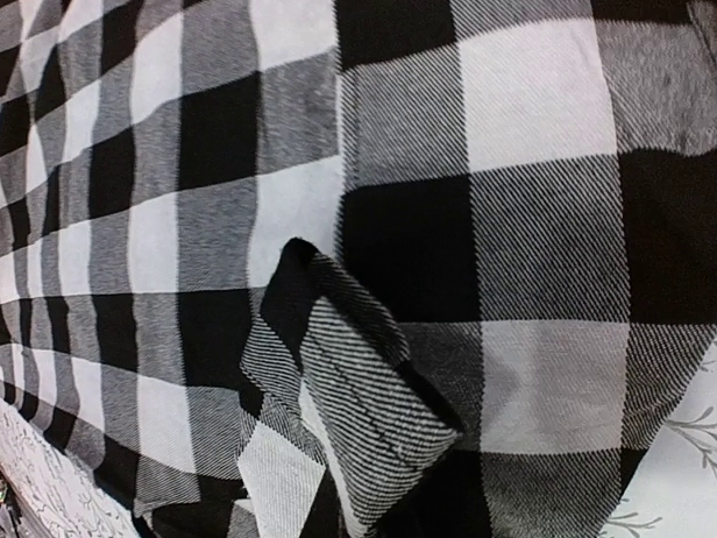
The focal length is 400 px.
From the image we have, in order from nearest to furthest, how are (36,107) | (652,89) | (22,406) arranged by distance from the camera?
(652,89), (36,107), (22,406)

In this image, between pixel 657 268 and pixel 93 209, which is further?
pixel 93 209

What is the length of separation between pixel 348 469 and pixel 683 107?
11.4cm

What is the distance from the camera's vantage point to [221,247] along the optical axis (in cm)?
13.8

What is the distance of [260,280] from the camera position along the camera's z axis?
0.431 ft

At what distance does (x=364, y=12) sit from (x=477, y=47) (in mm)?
41

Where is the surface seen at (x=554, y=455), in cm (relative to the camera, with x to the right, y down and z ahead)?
(5.4, 5.1, 9.1)

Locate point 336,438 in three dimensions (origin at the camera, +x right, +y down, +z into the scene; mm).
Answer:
(-4, 33, 73)

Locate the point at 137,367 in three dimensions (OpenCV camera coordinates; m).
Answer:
(-0.105, 0.047, 0.165)

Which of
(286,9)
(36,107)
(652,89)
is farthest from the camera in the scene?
(36,107)

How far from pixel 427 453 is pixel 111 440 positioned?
0.191 meters

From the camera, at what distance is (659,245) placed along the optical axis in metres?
0.077

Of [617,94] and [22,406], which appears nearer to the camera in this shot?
[617,94]

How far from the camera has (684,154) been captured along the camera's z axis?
0.071 metres

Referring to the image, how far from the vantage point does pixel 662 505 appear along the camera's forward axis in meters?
0.084

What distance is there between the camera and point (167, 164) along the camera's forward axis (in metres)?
0.150

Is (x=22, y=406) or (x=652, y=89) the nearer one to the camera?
(x=652, y=89)

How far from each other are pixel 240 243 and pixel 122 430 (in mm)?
126

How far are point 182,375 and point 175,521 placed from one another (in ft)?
0.238

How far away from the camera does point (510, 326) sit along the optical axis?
0.317 ft

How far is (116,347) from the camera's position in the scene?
0.565 ft

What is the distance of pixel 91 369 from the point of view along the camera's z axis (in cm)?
18.7

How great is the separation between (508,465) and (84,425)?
8.99 inches
